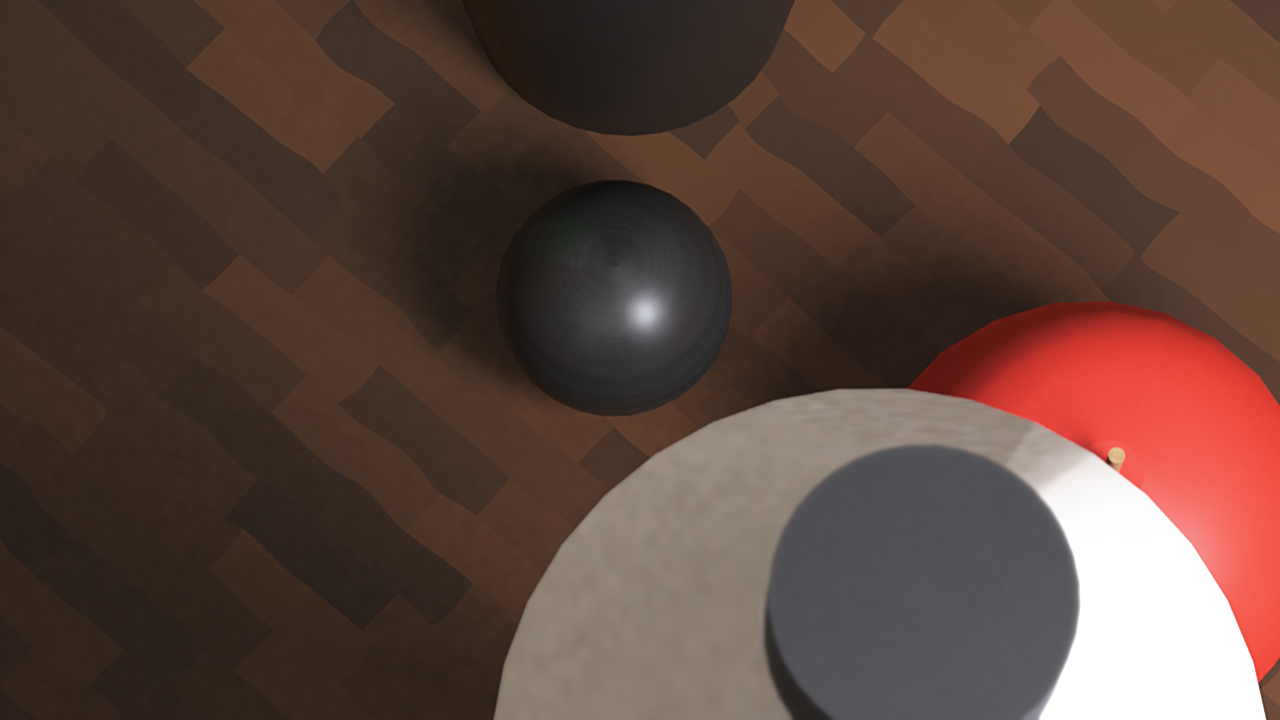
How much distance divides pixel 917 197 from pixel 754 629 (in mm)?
323

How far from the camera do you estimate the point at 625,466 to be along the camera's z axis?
740 millimetres

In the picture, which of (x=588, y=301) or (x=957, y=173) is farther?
(x=957, y=173)

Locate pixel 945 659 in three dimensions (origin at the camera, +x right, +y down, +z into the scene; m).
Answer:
(0.029, 0.028, 0.412)

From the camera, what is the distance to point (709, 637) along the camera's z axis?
0.447 m

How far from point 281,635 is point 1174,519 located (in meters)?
0.158

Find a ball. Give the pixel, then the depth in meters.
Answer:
[614, 298], 0.708 meters

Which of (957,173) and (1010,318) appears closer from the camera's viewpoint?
(1010,318)

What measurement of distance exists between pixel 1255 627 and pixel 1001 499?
0.270 metres

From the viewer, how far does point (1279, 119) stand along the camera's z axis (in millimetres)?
758

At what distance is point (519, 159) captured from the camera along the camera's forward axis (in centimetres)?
75.6

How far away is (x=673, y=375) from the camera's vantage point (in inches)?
28.19

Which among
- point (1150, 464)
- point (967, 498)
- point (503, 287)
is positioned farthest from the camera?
point (503, 287)

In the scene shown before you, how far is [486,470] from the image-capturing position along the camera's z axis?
73.9 cm

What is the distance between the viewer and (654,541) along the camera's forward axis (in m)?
0.474

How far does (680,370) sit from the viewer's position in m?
0.716

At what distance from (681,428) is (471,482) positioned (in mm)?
37

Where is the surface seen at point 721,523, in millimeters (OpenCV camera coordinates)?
(9, 17, 463)
